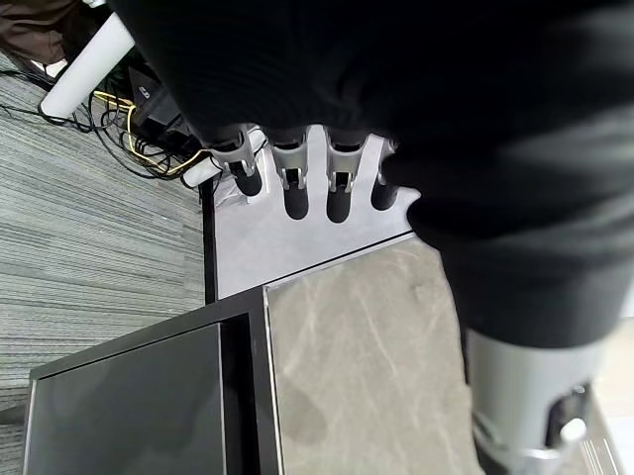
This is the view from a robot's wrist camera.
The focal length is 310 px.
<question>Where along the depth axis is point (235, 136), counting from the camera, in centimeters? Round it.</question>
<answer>Somewhere near 12 centimeters.</answer>
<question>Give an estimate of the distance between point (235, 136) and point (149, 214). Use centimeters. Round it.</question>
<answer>Just about 86 centimeters.</answer>
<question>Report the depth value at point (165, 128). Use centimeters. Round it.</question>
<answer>Close to 88 centimeters.</answer>
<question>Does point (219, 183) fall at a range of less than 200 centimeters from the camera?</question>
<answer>Yes.</answer>
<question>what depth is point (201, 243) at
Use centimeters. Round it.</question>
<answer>Close to 97 centimeters.</answer>
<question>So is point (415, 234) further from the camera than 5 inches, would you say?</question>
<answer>No.</answer>
